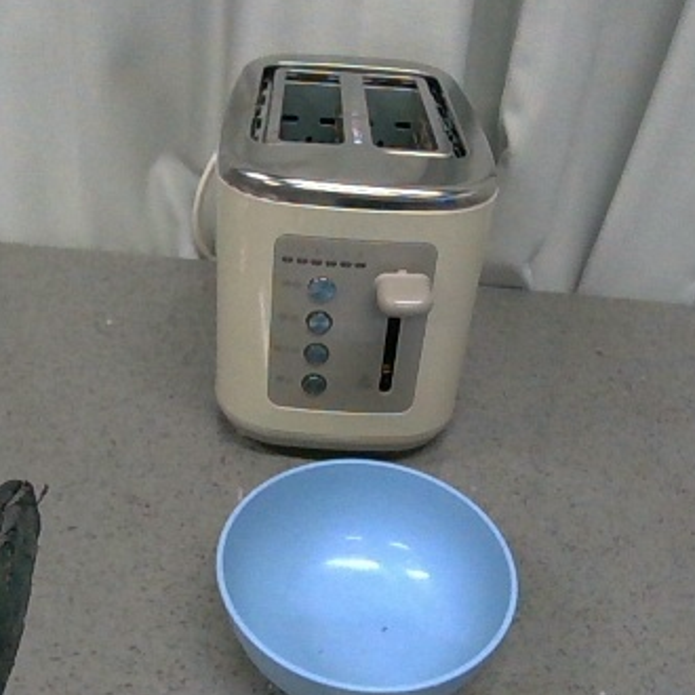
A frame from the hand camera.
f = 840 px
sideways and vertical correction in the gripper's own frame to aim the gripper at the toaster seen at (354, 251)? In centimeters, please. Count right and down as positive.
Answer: 1.8, 10.1
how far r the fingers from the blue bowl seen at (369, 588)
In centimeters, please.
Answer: 34.6
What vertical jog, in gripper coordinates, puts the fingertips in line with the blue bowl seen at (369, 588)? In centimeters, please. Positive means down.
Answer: 25.2
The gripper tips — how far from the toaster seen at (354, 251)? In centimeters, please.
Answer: 33.5
